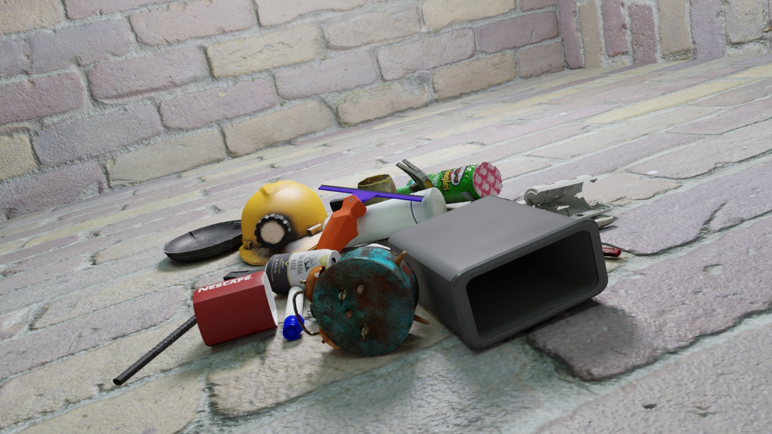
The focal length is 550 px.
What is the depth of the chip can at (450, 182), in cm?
110.2
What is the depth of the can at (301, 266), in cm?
87.5
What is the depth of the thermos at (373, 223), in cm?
98.8
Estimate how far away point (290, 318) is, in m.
0.78
